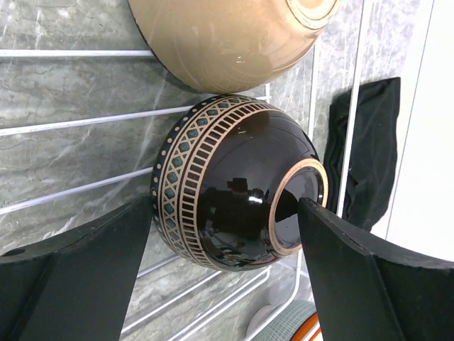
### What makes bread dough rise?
Yeast

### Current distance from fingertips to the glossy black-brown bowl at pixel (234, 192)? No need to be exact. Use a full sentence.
The straight-line distance between the gripper tips and the glossy black-brown bowl at pixel (234, 192) is 24 mm.

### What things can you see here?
Two upturned bowls, a white wire rack, a black cloth, part of some orange-and-grey item, and dark gripper fingers.

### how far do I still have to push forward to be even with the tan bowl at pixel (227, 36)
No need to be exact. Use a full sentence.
Only counting the approach direction, the tan bowl at pixel (227, 36) is forward of the fingertip plane by 39 mm.

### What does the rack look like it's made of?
White-coated metal wire

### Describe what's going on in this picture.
A dark gripper is positioned around a shiny dark bowl with a patterned band, which rests tilted on a white wire rack beside a tan bowl.

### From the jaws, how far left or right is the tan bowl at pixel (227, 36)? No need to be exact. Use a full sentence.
The left/right displacement of the tan bowl at pixel (227, 36) relative to the tool tip is 3 mm to the right.

